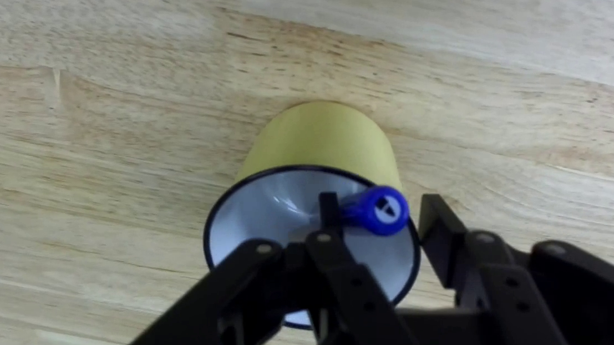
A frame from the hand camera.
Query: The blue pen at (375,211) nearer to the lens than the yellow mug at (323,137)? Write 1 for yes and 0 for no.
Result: 1
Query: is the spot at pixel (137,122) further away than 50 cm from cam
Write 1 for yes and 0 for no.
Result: 0
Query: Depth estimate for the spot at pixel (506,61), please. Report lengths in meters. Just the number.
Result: 0.215
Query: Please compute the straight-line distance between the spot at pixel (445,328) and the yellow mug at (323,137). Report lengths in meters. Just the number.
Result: 0.107
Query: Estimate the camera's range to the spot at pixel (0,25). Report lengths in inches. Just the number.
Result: 8.9
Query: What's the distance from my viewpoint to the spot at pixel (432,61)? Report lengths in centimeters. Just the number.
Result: 21.8
